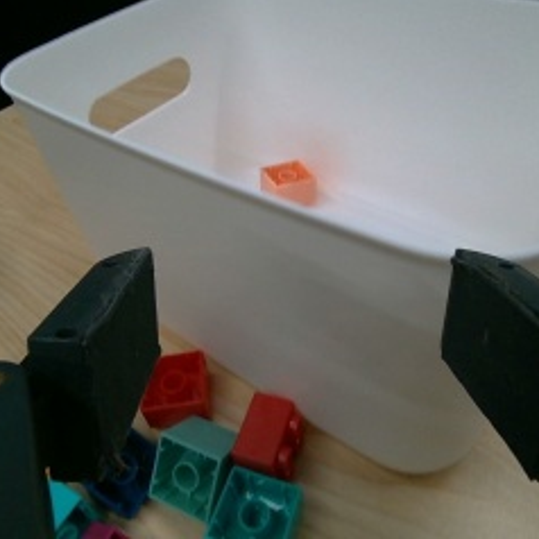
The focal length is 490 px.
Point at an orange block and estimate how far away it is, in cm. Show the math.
Position in the image: (288, 180)
Endpoints: (261, 170), (315, 188)
Size in pixels = √((315 − 261)² + (188 − 170)²) = 57 px
Physical size ≈ 4.2 cm
Distance = focal length × physical size / size in pixels = 490 × 4.2 / 57 = 36.1 cm
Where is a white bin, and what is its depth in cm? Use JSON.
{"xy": [465, 107], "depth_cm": 27.1}
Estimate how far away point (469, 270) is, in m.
0.089
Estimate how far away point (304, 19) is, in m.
0.302
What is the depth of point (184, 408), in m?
0.239
